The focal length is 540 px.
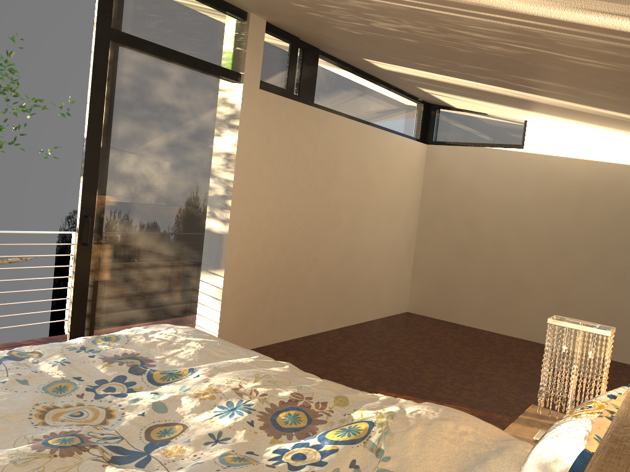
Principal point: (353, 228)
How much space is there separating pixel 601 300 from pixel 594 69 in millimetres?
2948

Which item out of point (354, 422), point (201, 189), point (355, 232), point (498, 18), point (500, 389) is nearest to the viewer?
point (354, 422)

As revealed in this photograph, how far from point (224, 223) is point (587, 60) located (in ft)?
8.33

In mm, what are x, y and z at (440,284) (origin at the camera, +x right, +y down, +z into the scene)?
(999, 650, 6195)

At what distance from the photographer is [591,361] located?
7.02ft

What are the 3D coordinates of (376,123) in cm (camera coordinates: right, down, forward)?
(24, -107, 553)

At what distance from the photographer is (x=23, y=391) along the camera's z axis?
5.18 feet

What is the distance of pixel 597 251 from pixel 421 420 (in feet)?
14.3

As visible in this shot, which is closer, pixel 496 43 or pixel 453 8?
pixel 453 8

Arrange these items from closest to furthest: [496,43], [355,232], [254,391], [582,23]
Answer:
[254,391] → [582,23] → [496,43] → [355,232]

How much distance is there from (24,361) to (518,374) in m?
3.60

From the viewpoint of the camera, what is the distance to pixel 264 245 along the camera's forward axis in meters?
4.23

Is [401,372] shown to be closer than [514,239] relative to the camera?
Yes

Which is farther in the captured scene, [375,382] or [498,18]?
[375,382]

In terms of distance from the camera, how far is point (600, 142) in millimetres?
5298

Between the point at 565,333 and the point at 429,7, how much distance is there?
164cm

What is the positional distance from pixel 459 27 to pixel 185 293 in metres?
2.41

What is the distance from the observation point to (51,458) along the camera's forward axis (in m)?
1.22

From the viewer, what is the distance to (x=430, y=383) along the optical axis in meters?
3.91

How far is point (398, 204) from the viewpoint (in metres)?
5.92

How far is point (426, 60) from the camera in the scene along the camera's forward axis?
3.94m

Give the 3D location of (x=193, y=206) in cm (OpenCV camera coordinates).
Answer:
(-107, -14, 365)

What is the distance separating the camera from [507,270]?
578 centimetres
